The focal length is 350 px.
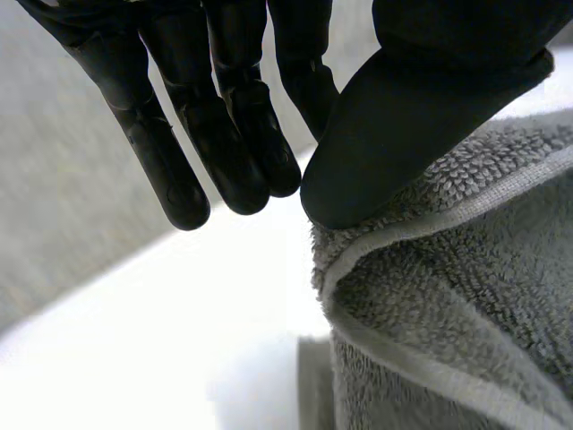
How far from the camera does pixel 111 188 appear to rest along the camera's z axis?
628mm

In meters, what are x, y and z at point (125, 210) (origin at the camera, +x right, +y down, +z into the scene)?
(-0.300, -0.013, 0.650)

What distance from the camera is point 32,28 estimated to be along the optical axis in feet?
1.701

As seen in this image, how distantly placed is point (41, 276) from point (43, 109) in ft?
0.940

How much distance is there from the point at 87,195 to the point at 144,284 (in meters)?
0.191

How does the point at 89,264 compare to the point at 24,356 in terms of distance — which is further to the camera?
the point at 89,264

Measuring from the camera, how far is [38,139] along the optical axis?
558 mm

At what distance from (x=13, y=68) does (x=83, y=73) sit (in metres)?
0.090

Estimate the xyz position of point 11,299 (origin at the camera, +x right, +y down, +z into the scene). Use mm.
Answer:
(-479, 142, 604)

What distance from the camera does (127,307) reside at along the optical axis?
0.543m

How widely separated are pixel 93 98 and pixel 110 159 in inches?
4.03

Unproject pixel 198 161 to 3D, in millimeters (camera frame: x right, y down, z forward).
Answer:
(-173, -109, 683)

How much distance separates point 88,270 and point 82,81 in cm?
33.3

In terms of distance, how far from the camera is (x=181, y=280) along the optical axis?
1.820 feet

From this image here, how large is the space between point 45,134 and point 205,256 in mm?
323

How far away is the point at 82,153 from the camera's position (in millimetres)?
592

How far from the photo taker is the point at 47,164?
57.3 cm

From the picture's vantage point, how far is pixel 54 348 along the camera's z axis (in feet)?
1.701

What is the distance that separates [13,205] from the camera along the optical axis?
1.865 feet

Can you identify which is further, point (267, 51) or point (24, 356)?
point (267, 51)
